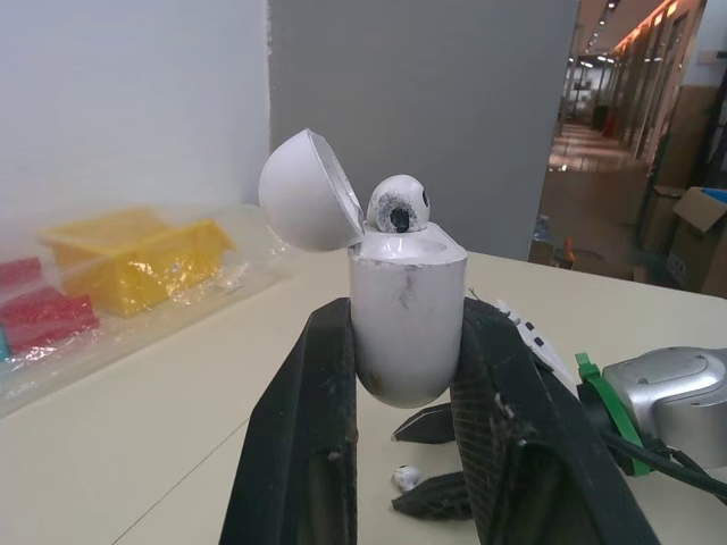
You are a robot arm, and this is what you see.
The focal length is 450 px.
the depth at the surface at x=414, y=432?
30.5cm from the camera.

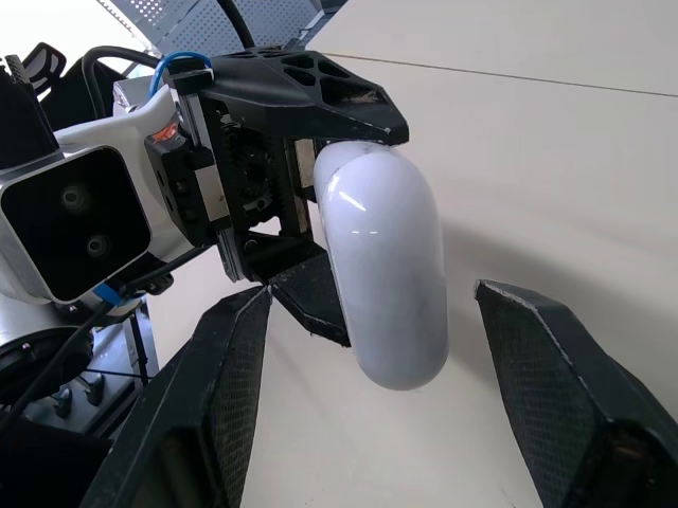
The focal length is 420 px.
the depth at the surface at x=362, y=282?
7.7cm from the camera.

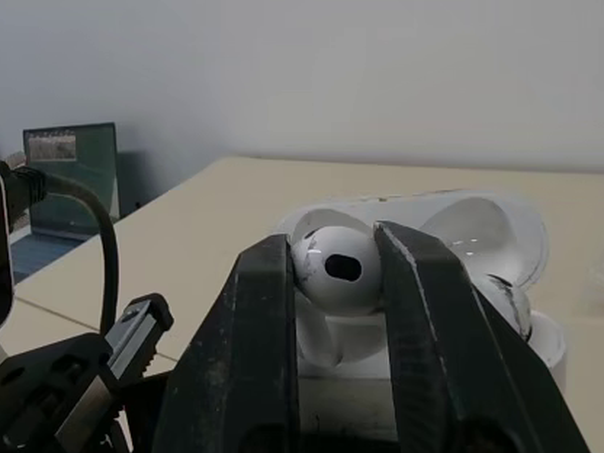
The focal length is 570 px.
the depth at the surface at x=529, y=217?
10.4cm from the camera.

